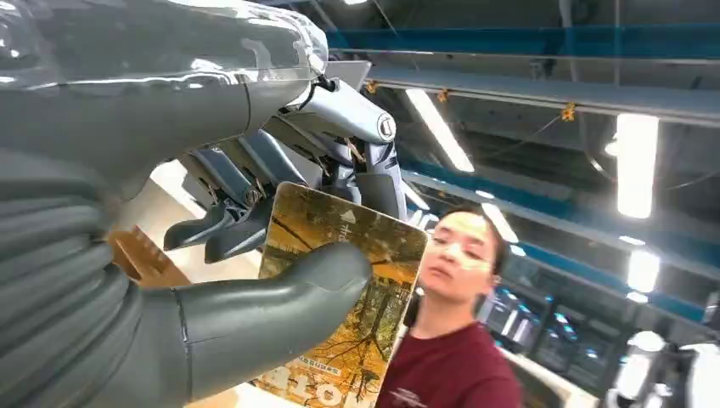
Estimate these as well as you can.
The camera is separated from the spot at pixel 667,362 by 135 centimeters.
